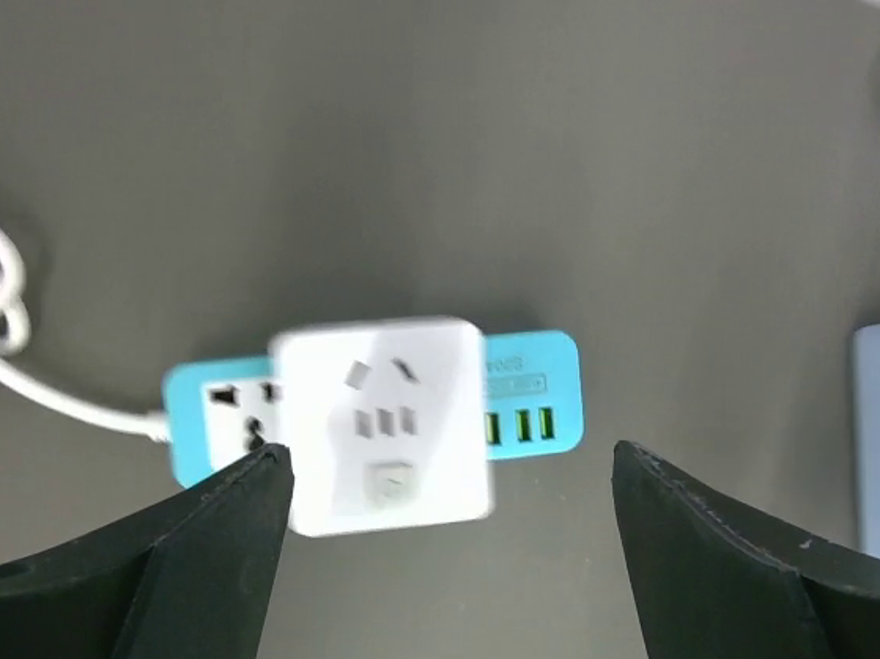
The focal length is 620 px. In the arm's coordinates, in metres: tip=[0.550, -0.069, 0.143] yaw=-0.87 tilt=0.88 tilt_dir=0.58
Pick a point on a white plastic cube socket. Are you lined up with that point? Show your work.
White plastic cube socket: at (380, 412)
Spot straight below the gripper: (437, 444)
Error right in the picture ≈ -0.016 m
Error up in the picture ≈ 0.010 m
Picture right, in the arm's axes = (cos(yaw), sin(yaw)) = (cos(-0.87), sin(-0.87)) = (0.645, -0.764)
Picture up, in the arm's axes = (-sin(yaw), cos(yaw)) = (0.764, 0.645)
Move = error right * picture right + error up * picture up = -0.016 * (0.645, -0.764) + 0.010 * (0.764, 0.645) = (-0.003, 0.019) m
Goal = tip + move = (0.550, -0.069) + (-0.003, 0.019) = (0.547, -0.050) m
Length of the move = sqrt((-0.003)^2 + 0.019^2) = 0.019 m
Lined up (within 0.02 m)? 0.019 < 0.02, so yes
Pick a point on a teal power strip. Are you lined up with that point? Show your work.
Teal power strip: at (534, 368)
Spot straight below the gripper: (437, 444)
Error right in the picture ≈ 0.044 m
Error up in the picture ≈ 0.023 m
Picture right, in the arm's axes = (cos(yaw), sin(yaw)) = (cos(-0.87), sin(-0.87)) = (0.645, -0.764)
Picture up, in the arm's axes = (-sin(yaw), cos(yaw)) = (0.764, 0.645)
Move = error right * picture right + error up * picture up = 0.044 * (0.645, -0.764) + 0.023 * (0.764, 0.645) = (0.046, -0.019) m
Goal = tip + move = (0.550, -0.069) + (0.046, -0.019) = (0.596, -0.088) m
Length of the move = sqrt(0.046^2 + (-0.019)^2) = 0.050 m
Lined up (within 0.02 m)? 0.050 >= 0.02, so no
